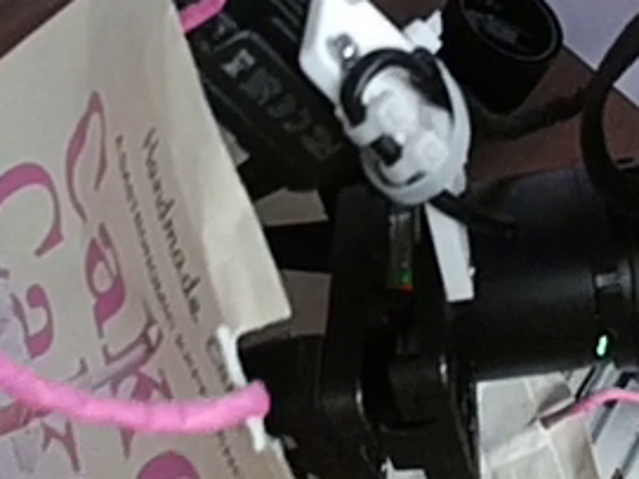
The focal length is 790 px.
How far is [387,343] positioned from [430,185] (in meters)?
0.042

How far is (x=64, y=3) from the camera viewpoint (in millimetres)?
515

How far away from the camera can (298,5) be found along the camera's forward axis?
6.31 inches

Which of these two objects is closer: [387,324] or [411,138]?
[411,138]

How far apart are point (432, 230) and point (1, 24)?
414 mm

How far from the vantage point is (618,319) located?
188mm

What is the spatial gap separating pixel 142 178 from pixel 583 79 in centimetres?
59.3

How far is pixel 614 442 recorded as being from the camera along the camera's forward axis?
1.528ft

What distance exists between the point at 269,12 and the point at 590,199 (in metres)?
0.094

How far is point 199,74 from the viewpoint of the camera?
15.5 centimetres

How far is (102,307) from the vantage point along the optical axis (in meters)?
0.170

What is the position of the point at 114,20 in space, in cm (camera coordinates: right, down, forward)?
(-4.8, -5.0, 17.4)

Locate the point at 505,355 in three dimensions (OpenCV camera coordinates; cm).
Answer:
(4.7, 3.0, 19.6)

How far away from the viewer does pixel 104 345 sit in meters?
0.169

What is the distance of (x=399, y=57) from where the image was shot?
15.4cm

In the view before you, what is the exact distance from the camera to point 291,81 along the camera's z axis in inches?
6.14

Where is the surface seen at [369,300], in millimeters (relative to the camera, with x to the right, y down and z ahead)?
(12, 14, 186)

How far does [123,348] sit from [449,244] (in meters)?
0.076
